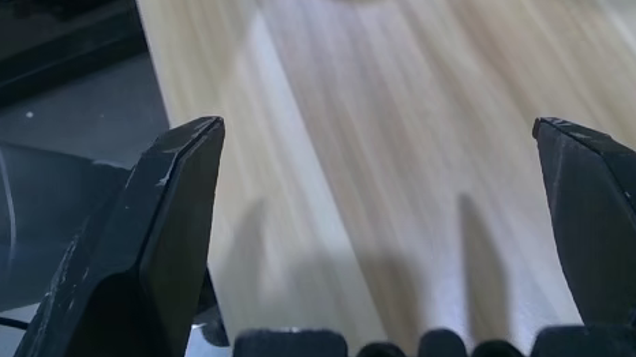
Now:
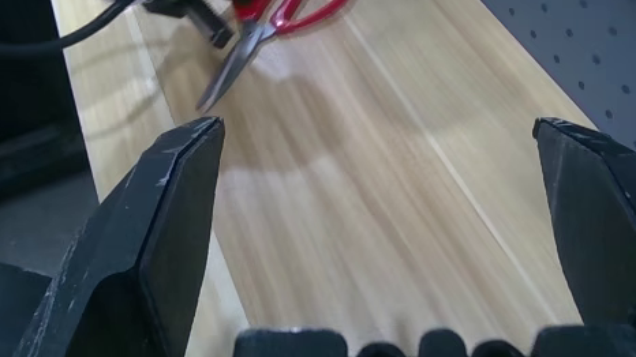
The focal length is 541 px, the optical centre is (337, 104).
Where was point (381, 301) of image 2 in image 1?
[546, 251]
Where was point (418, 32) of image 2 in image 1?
out of view
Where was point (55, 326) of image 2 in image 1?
on the gripper
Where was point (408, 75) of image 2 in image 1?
out of view
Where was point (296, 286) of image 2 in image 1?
[425, 223]
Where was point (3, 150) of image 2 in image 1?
[84, 22]
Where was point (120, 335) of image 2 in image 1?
on the gripper
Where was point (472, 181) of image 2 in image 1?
out of view
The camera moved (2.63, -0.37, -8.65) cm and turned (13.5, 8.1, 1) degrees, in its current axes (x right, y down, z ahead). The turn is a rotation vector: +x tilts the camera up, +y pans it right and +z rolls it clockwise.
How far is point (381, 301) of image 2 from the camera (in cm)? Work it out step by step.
Match in image 1: (546, 251)
Lens distortion: small
Without the rotation = (546, 251) rotated by (-13.5, -8.1, -1) degrees = (481, 386)
Parallax in x = 481 - 381 = 100 px
Pixels from centre = 481 - 337 = 144 px
Depth = (focal length * move right - pixels from centre * move ahead) / parallax = (541 * 2.63 - 144 * (-8.65)) / 100 = (1422.83 - (-1245.6)) / 100 = 2668.43 / 100 = 26.7 cm
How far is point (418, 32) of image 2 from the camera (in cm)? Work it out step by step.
Match in image 1: out of view, so can't triangulate
Depth ~ 38.1 cm
